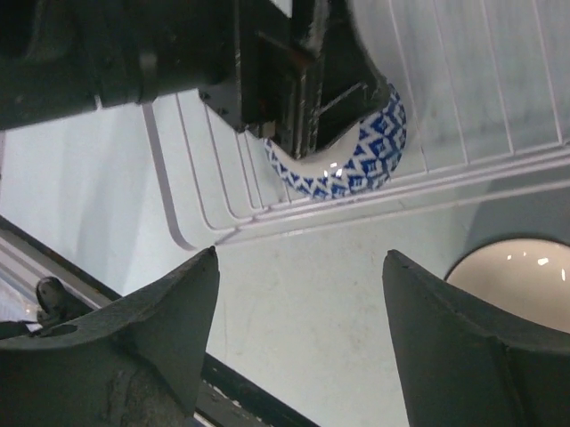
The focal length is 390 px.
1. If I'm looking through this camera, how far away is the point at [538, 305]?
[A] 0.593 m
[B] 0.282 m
B
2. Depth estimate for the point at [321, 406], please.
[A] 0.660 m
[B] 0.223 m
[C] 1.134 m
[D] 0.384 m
D
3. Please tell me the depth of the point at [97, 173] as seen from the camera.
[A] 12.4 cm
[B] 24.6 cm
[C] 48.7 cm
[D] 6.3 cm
C
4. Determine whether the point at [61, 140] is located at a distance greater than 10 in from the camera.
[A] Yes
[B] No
A
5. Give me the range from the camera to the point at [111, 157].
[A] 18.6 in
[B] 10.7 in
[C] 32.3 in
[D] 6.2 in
A
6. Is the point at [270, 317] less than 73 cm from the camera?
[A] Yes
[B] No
A
